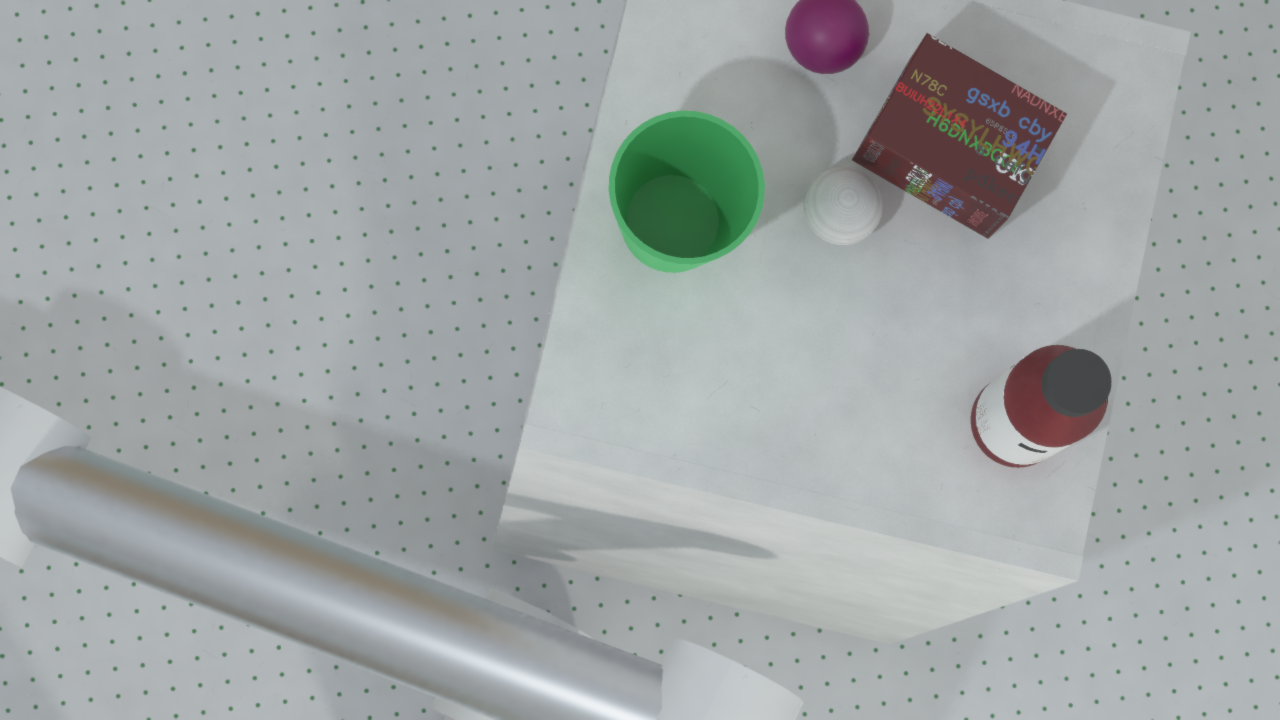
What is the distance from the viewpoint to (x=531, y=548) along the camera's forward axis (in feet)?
6.418

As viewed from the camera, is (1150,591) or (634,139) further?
(1150,591)

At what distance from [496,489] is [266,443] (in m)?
0.165

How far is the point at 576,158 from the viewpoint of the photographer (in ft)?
6.830

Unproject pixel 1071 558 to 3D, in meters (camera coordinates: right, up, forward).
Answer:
(0.218, -0.100, 1.458)

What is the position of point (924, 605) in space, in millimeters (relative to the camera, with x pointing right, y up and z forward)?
(171, -148, 1739)

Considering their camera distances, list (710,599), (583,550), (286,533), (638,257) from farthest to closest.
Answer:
(710,599), (583,550), (286,533), (638,257)

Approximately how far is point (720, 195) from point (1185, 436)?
734 millimetres

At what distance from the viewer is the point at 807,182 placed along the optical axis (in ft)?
4.848

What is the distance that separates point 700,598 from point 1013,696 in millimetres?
233

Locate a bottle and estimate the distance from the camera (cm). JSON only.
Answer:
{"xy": [1041, 405], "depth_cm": 134.5}

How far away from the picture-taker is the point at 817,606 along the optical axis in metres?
1.897

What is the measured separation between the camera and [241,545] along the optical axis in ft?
5.434

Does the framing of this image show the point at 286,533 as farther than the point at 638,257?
Yes

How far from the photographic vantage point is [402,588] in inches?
64.68

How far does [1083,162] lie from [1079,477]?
0.163 meters

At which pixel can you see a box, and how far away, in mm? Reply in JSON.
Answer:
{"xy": [959, 136], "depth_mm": 1431}

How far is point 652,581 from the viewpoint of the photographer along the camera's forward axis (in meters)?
1.991

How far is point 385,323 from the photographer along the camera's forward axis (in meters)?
2.053
